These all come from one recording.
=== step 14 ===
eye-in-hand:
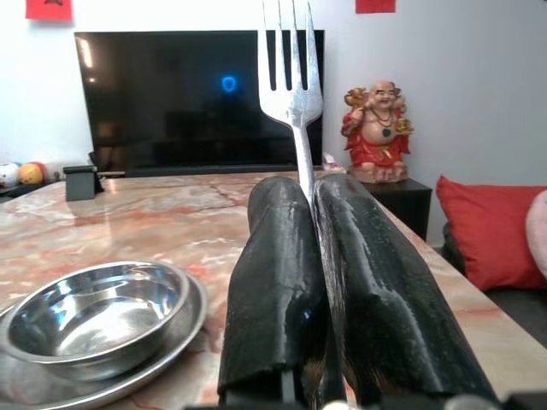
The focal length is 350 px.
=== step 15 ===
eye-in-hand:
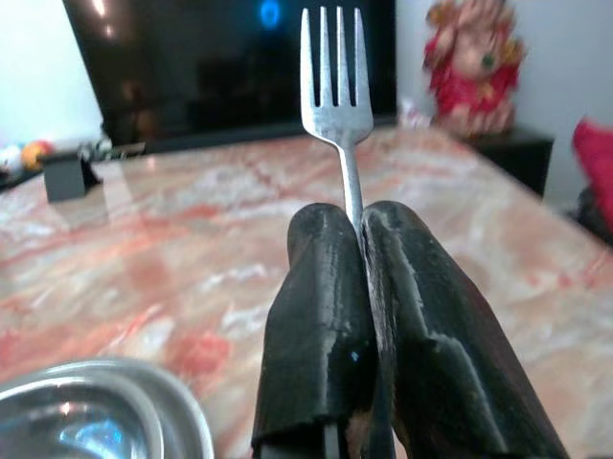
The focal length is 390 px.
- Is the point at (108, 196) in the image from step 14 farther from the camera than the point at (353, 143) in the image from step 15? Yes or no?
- yes
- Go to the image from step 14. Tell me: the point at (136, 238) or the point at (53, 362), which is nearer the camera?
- the point at (53, 362)
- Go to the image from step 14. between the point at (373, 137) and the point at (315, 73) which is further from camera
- the point at (373, 137)
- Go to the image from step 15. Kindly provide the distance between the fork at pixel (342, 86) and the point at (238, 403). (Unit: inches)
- 7.7 inches
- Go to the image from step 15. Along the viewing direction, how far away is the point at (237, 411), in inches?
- 9.0 inches
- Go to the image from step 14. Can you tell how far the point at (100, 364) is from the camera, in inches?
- 9.4 inches
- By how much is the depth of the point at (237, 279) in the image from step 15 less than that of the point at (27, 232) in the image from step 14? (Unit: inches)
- 10.1 inches
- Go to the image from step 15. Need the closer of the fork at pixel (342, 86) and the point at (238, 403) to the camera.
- the fork at pixel (342, 86)
